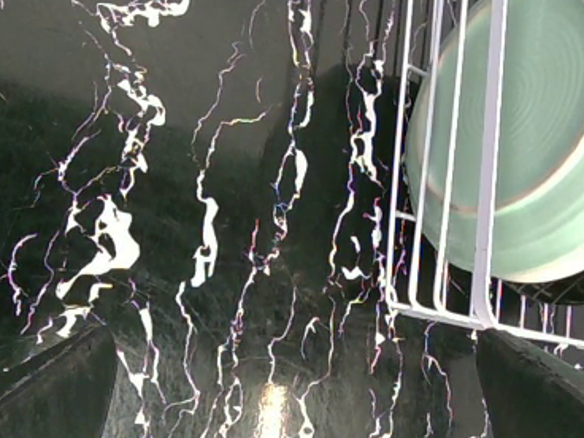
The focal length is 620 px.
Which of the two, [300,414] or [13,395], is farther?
[300,414]

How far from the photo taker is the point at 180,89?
0.365 m

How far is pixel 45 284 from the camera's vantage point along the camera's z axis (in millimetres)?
309

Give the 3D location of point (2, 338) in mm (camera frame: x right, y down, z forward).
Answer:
(-138, 57, 294)

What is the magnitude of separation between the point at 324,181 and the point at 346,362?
121mm

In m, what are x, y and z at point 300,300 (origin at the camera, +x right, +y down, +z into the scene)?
(0.006, 0.052, 0.391)

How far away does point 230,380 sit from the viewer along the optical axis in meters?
0.357

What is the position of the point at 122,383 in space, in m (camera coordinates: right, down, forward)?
(-0.089, 0.087, 0.323)

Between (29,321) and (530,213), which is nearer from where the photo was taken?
(29,321)

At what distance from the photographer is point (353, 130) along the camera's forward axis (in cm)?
43.3

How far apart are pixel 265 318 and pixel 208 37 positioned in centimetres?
17.2

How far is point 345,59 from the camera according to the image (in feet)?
1.434

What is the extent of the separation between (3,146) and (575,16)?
0.297m

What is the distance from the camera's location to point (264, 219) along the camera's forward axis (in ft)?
1.259

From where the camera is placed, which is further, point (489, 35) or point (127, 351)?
point (489, 35)

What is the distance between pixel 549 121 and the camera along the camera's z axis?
32.2cm

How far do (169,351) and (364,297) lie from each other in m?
0.144

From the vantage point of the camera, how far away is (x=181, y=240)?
35.2 centimetres

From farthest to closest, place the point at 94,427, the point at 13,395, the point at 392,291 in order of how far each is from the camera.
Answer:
the point at 392,291 → the point at 94,427 → the point at 13,395

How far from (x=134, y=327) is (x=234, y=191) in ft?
0.329

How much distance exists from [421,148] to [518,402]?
0.294 metres

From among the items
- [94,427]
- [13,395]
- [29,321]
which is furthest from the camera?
[29,321]

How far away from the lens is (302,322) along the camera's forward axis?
389 millimetres
